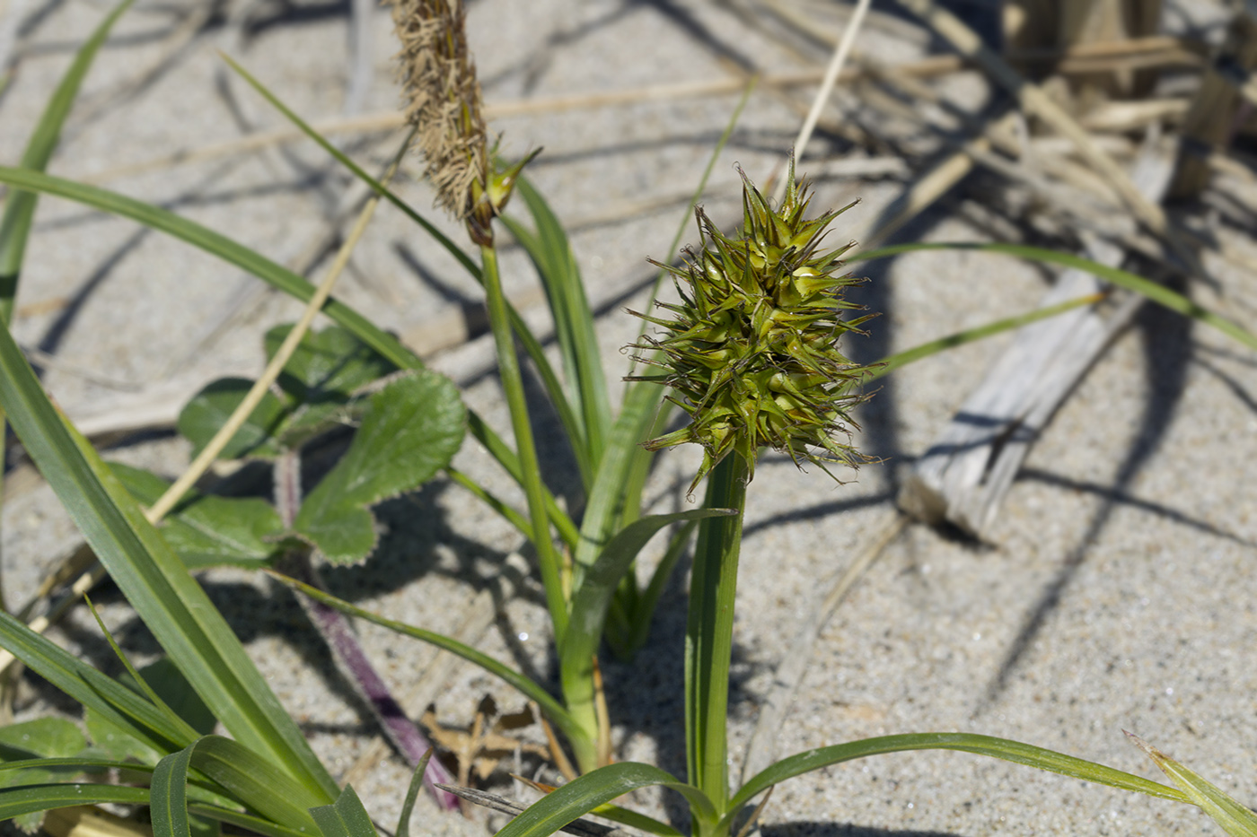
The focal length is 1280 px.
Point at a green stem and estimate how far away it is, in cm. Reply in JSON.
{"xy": [522, 441], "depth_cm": 21.1}
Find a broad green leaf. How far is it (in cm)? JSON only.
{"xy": [948, 745], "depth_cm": 18.5}
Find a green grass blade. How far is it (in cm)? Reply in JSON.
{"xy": [632, 420], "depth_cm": 23.2}
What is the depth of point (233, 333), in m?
0.344
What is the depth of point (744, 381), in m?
0.160
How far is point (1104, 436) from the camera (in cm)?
30.1
